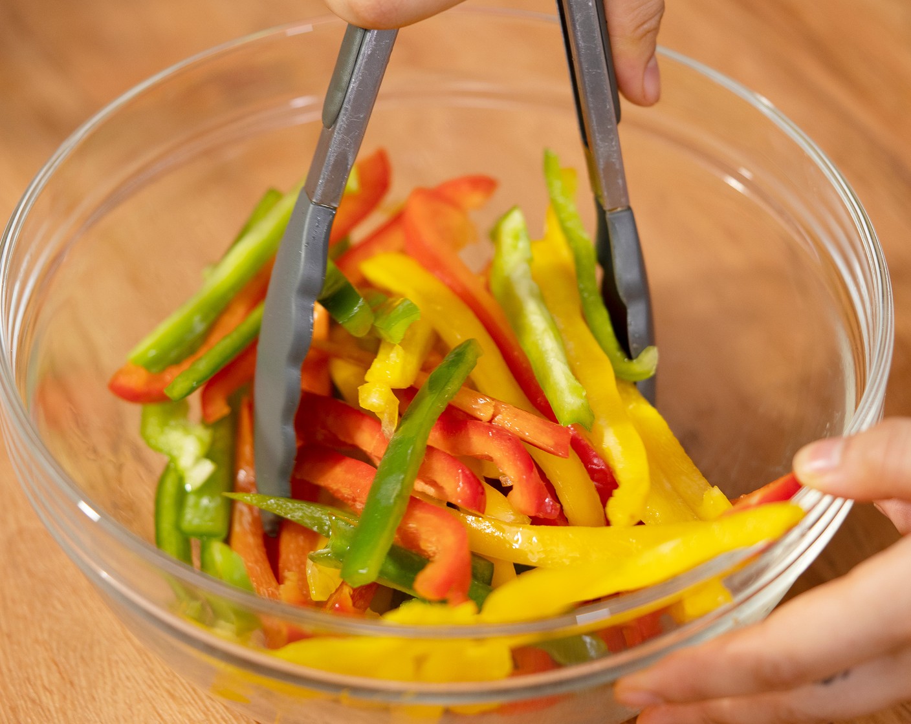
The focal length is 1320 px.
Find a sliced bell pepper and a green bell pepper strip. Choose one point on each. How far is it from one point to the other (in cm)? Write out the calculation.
Sliced bell pepper: pixel (636, 565), depth ≈ 33.2 cm
Green bell pepper strip: pixel (341, 540), depth ≈ 35.5 cm
Gap in the image plane ≈ 7.6 cm
Depth gap = 35.5 − 33.2 = 2.3 cm
Total distance = √(gap in the image plane² + depth gap²) = √(7.6² + 2.3²) = 7.9 cm
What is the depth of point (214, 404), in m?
0.410
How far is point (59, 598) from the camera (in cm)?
40.1
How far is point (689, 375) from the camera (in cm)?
46.2
